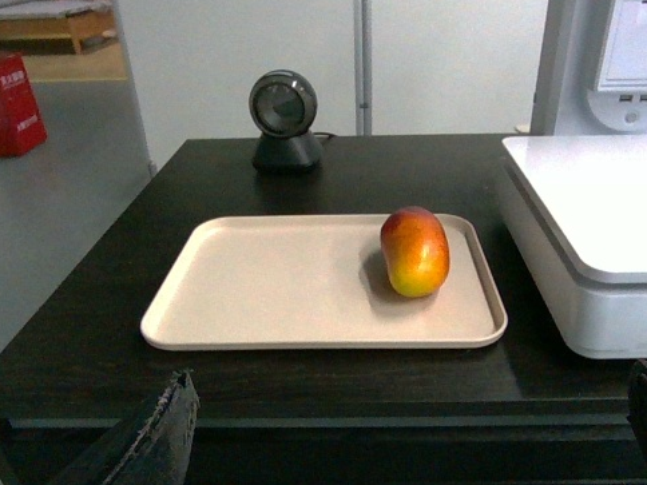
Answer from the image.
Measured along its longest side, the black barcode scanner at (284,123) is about 13.3 centimetres.
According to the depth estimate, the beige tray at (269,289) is 49.9 centimetres from the camera.
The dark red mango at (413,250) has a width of 5.7 centimetres.
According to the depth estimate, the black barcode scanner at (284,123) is 72.6 centimetres from the camera.
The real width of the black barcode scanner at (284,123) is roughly 8.0 centimetres.
